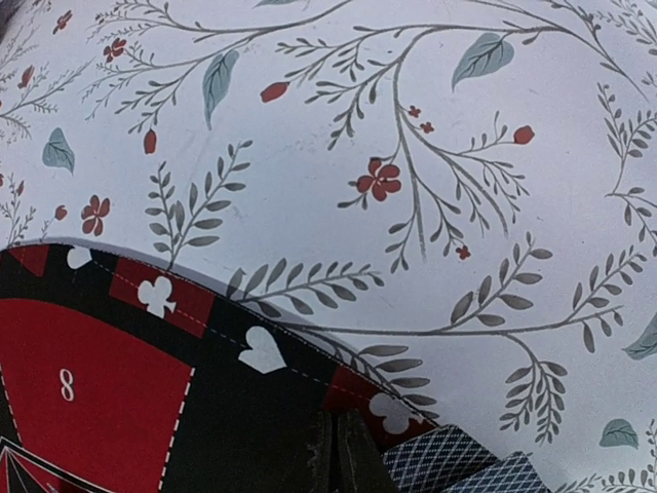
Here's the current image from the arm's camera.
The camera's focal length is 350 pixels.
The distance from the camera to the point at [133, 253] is 111 mm.
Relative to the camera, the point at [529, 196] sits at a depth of 96 mm.
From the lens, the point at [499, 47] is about 102 mm away.
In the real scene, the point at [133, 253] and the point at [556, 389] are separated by 150 mm, point to point.
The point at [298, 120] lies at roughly 108 mm from the camera.
